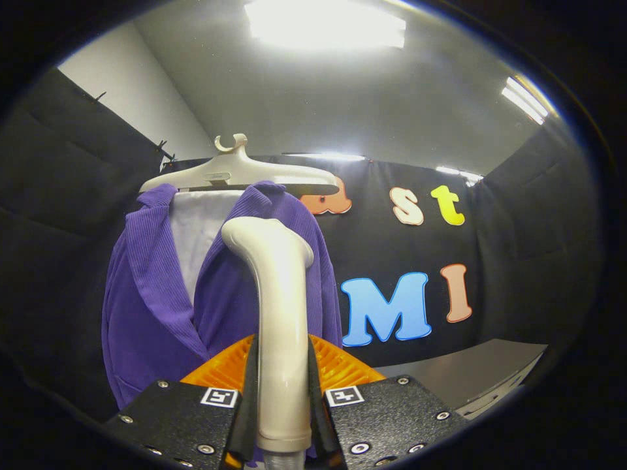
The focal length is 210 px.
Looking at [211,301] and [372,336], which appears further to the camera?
[372,336]

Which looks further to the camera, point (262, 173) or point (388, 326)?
point (388, 326)

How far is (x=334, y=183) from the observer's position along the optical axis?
346mm

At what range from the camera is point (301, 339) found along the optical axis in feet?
0.357

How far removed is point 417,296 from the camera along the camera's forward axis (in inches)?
29.73

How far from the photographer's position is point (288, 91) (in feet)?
5.967

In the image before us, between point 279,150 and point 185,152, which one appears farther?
point 279,150

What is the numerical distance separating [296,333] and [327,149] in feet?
10.028

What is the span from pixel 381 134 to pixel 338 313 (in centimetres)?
278.7

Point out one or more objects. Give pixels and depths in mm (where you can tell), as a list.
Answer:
- jacket (150,306): 175 mm
- hanger (241,173)
- steamer (281,313): 116 mm
- bench (470,375)

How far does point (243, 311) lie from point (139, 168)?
1110 millimetres

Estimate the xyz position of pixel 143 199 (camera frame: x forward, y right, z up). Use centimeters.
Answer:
(24.2, -25.1, 6.6)

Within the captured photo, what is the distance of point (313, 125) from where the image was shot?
7.759 feet

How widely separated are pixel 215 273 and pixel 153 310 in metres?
0.092

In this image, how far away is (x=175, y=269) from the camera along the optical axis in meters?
0.231

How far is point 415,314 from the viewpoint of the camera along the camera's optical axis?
72.0 centimetres

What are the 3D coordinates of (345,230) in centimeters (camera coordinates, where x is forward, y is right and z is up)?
(89.2, 13.7, 2.1)

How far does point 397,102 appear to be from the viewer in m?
1.811
